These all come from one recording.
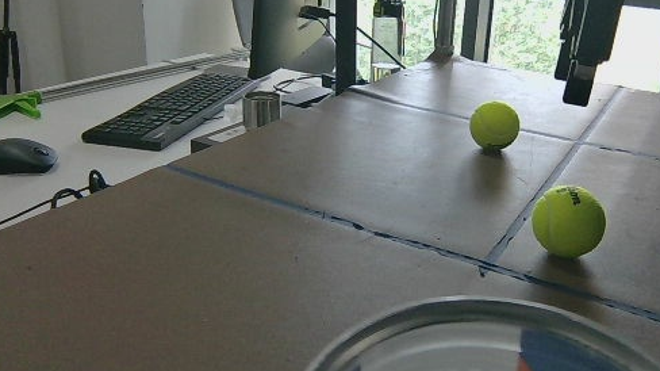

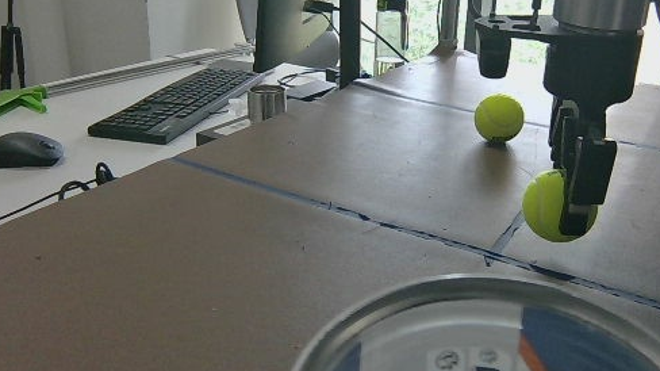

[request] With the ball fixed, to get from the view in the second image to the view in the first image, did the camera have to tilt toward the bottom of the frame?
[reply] no
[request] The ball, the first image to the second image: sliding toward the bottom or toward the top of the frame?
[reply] toward the top
